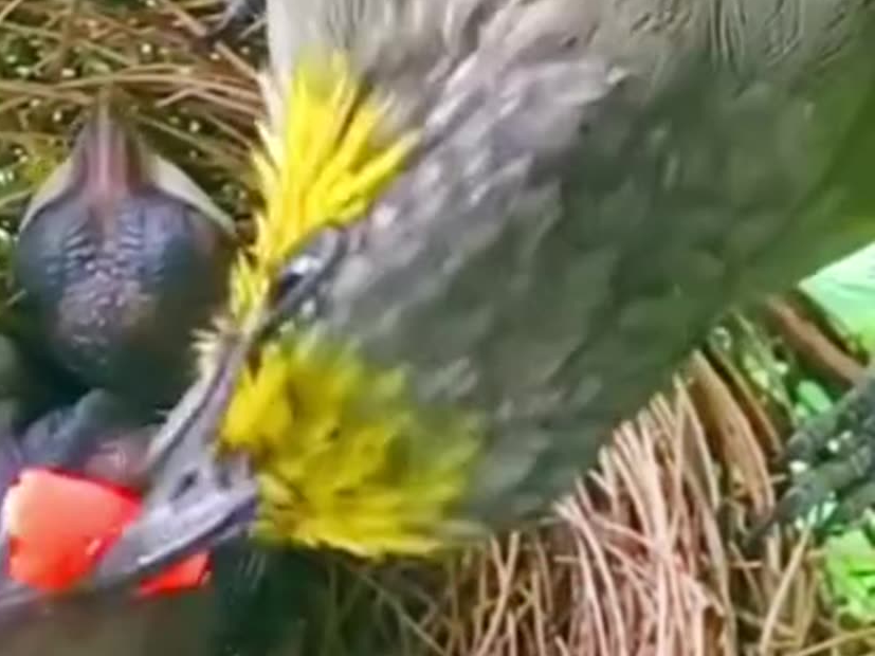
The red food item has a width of 0.7 cm.
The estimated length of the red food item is 1.3 cm.
